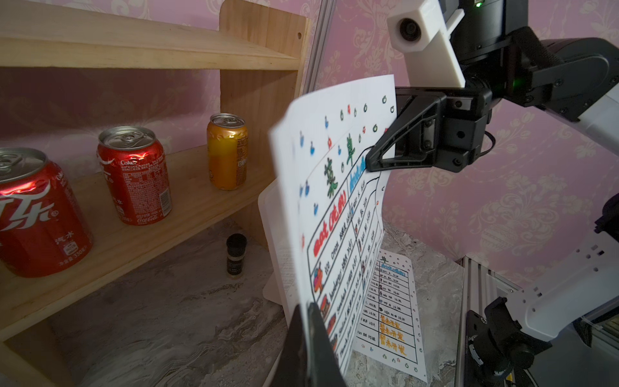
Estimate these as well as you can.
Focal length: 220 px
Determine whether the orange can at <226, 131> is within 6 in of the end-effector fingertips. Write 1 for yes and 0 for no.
0
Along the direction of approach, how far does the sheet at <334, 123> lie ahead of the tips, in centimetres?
6.8
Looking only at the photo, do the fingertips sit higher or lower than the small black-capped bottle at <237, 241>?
lower
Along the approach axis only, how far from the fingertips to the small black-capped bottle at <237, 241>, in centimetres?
29.9
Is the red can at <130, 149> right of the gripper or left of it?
left
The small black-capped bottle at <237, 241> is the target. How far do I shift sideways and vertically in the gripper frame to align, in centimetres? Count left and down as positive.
14.6, 20.6
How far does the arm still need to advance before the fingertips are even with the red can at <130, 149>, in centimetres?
17.3
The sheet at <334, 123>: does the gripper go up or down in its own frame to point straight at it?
up
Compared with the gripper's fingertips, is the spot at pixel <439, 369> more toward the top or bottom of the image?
bottom
